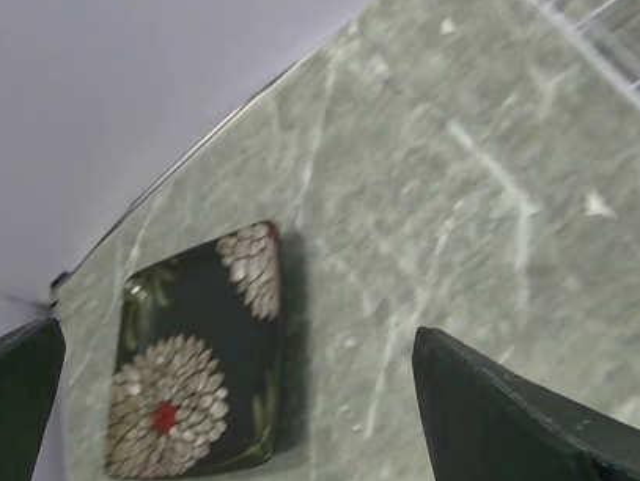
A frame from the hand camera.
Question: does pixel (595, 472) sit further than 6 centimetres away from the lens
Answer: Yes.

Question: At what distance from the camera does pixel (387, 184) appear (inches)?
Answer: Approximately 18.5 inches.

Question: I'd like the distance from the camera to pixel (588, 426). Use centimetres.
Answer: Looks like 8.9 centimetres.

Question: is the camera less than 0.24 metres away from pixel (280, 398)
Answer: No.

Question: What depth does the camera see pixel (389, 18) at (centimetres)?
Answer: Approximately 53.5 centimetres.

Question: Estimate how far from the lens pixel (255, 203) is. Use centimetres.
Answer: 54.9 centimetres.

